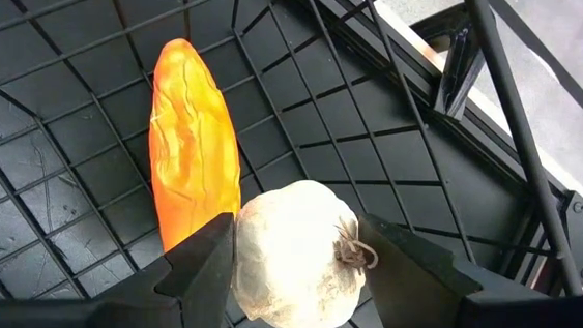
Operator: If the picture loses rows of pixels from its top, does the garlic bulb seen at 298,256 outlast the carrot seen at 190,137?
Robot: yes
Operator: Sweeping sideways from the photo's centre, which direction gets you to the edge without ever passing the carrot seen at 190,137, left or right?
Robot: right
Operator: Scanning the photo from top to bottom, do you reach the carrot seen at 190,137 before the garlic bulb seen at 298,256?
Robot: yes
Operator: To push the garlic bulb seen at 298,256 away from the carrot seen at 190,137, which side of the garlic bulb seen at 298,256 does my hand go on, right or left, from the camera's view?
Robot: left
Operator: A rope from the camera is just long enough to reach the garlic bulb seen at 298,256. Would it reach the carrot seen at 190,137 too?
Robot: no
